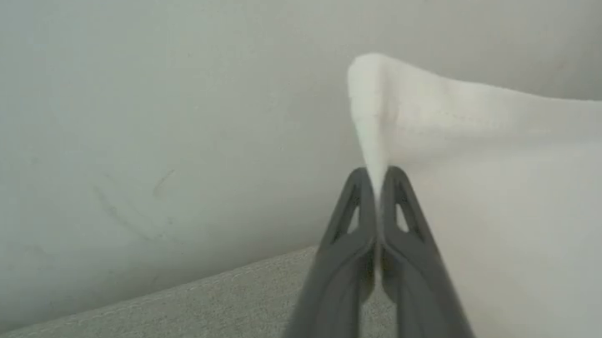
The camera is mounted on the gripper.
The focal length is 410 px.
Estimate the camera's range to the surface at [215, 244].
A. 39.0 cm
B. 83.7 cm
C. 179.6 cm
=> A. 39.0 cm
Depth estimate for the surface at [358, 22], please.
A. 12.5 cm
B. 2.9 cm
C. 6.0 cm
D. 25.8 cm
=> D. 25.8 cm
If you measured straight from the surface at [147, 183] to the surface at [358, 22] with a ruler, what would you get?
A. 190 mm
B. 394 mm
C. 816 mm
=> A. 190 mm
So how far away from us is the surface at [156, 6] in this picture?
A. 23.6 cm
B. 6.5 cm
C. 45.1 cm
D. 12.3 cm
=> A. 23.6 cm
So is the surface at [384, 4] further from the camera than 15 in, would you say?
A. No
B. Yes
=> A. No
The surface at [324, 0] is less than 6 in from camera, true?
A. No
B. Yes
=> A. No
